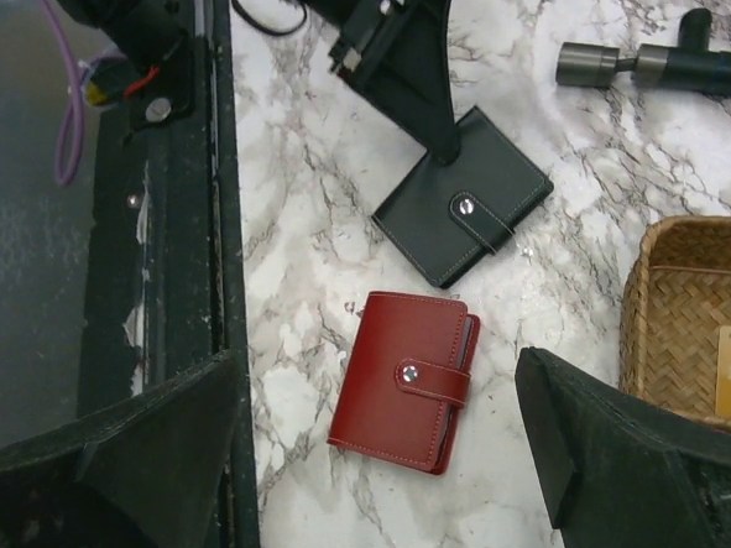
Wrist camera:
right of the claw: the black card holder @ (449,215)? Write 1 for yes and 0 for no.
1
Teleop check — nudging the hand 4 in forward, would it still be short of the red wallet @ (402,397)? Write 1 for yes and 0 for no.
0
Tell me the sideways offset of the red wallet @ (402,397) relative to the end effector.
Right by 0.3 in.
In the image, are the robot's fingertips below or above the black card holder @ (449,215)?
Below.
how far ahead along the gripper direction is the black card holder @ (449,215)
6.9 in.
